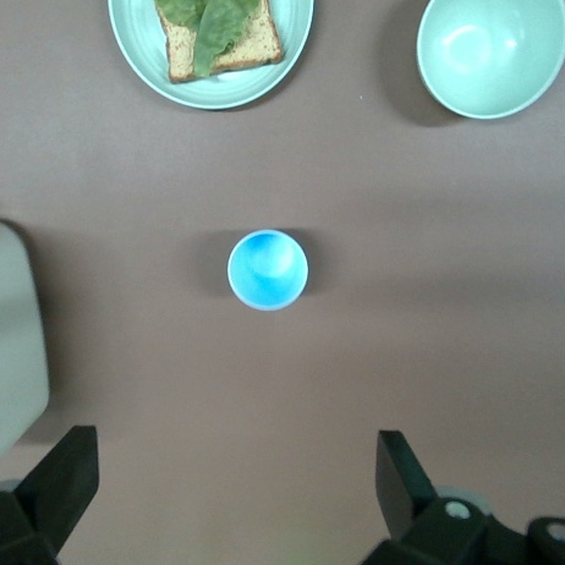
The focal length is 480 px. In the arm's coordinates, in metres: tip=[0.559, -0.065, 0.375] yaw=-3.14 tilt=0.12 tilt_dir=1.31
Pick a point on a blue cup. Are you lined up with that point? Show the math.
Blue cup: pixel (268, 262)
Going straight down, the gripper lands at: (268, 264)
Gap right in the picture ≈ 0.000 m
Gap up in the picture ≈ 0.002 m
Picture right, in the arm's axes = (cos(yaw), sin(yaw)) = (cos(-3.14), sin(-3.14)) = (-1.000, -0.002)
Picture up, in the arm's axes = (-sin(yaw), cos(yaw)) = (0.002, -1.000)
Move = gap right × picture right + gap up × picture up = 0.000 × (-1.000, -0.002) + 0.002 × (0.002, -1.000) = (0.000, -0.002) m
Goal = tip + move = (0.559, -0.065) + (0.000, -0.002) = (0.559, -0.067) m
Distance to move = √(0.000² + (-0.002)²) = 0.002 m
Lined up (within 0.02 m)? 0.002 < 0.02, so yes
